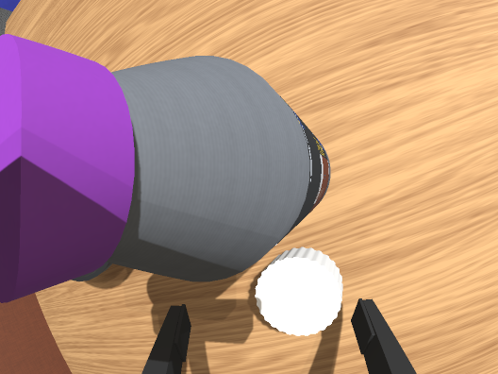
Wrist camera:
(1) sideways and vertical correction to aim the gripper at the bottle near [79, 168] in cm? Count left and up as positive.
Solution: 2.5, 10.2
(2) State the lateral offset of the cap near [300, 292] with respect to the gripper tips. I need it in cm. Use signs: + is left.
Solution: -1.5
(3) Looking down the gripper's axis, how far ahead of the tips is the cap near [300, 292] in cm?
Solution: 1.4
